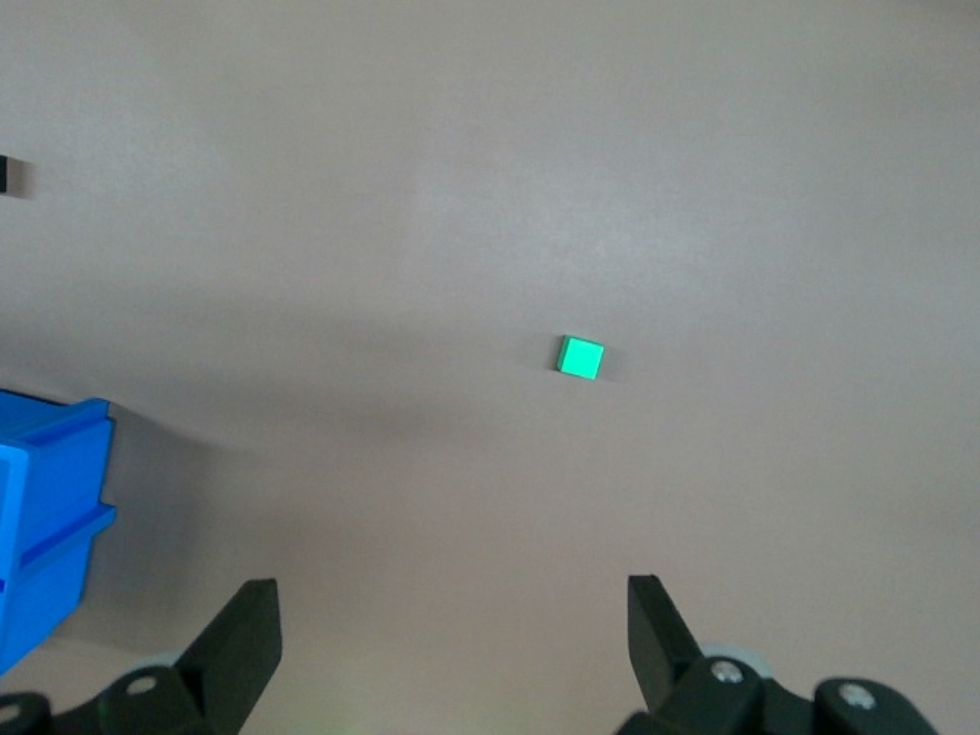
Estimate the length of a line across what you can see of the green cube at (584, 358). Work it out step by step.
Actual span ≈ 4.0 cm
Endpoints: (561, 353), (600, 362)
Span in the image = sqrt((600 - 561)^2 + (362 - 353)^2) = 40 px
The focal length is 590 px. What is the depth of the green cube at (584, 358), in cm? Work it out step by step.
Distance = focal length * actual span / span in the image = 590 * 4.0 / 40 = 59.0 cm
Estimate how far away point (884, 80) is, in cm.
57.8
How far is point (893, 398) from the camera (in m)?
0.63
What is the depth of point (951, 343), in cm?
62.1
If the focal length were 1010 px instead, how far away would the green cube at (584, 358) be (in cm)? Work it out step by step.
Distance = focal length * actual span / span in the image = 1010 * 4.0 / 40 = 101.0 cm
